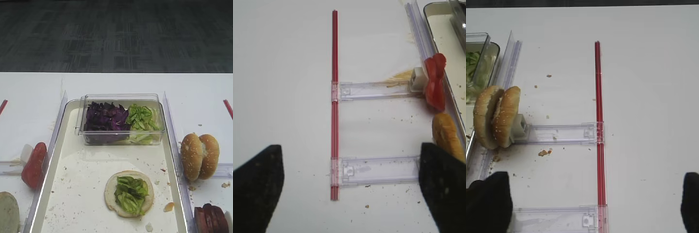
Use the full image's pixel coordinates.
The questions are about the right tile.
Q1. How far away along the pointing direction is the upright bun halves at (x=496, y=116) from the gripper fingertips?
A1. 21.9 centimetres

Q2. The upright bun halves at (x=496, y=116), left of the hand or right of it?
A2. Left

